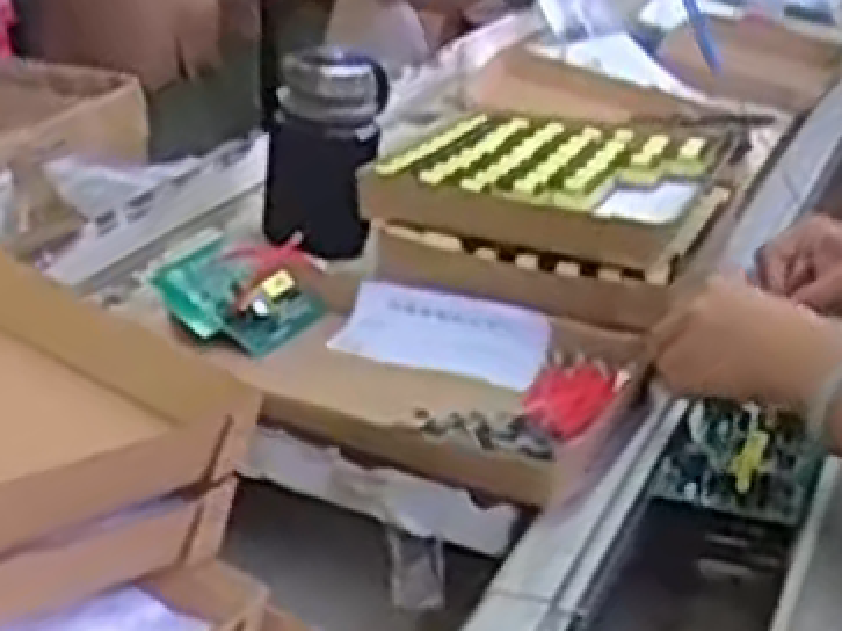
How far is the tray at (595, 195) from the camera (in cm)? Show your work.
Opposite edges: (361, 173), (744, 184)
True size: about 31.0 cm
Apparent size = sqrt((744 - 361)^2 + (184 - 173)^2) = 383 px
Focal length: about 1580 px
Distance from the camera = focal length * true size / apparent size = 1580 * 31.0 / 383 = 127.9 cm
